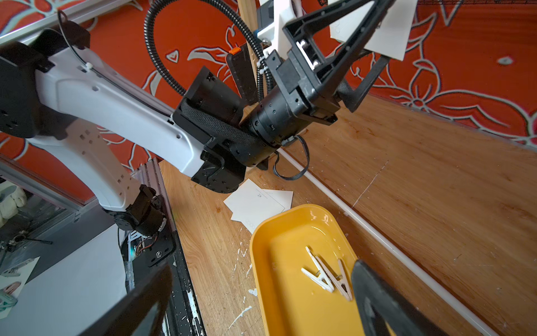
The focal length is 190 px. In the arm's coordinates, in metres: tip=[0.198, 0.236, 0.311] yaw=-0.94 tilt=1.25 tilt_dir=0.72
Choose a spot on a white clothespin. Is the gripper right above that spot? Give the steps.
White clothespin: at (325, 284)
Spot straight below the gripper: (308, 333)
Error right in the picture: about 0.039 m
Error up in the picture: about 0.061 m
Picture right, in the arm's axes = (cos(yaw), sin(yaw)) = (cos(-0.94), sin(-0.94)) = (0.590, -0.808)
Picture up, in the arm's axes = (-sin(yaw), cos(yaw)) = (0.808, 0.590)
Move = error right * picture right + error up * picture up = 0.039 * (0.590, -0.808) + 0.061 * (0.808, 0.590) = (0.072, 0.004) m
Goal = tip + move = (0.198, 0.236) + (0.072, 0.004) = (0.270, 0.240) m
Distance to move = sqrt(0.072^2 + 0.004^2) = 0.072 m
Lined up (within 0.02 m)? 0.072 >= 0.02, so no
